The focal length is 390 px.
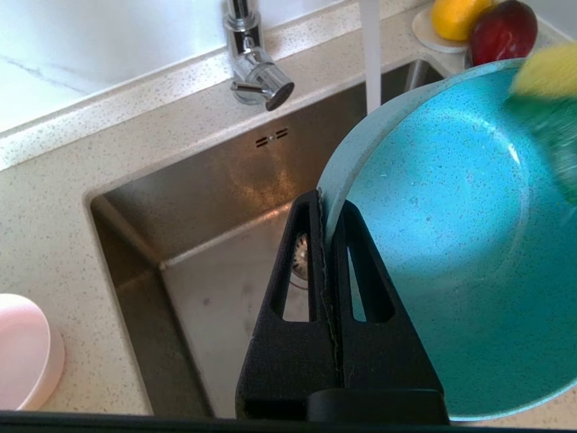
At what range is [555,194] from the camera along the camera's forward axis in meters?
0.155

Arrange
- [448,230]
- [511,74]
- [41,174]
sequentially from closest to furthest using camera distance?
[511,74] → [448,230] → [41,174]

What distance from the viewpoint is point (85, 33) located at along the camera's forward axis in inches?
16.30

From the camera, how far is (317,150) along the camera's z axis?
59.1cm

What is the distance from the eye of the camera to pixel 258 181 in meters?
0.585

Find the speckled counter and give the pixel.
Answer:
(17, 241)

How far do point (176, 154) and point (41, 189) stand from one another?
6.56 inches

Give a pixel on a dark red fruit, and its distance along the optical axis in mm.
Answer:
(503, 33), 443 mm

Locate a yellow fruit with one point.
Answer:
(455, 16)

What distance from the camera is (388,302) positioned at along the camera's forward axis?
9.1 cm

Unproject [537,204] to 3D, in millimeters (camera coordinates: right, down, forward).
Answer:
(102, -5, 161)

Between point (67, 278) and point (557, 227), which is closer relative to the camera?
point (557, 227)

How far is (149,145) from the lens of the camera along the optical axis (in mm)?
489

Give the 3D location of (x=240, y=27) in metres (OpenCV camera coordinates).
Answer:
(-0.051, -0.201, 0.416)

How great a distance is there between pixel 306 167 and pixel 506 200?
464 millimetres

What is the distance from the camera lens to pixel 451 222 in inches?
6.70

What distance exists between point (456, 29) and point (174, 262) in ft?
1.739

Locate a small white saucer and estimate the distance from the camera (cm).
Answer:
[426, 29], 53.0 cm

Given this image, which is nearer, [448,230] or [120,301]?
[448,230]

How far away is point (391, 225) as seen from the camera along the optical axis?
170mm
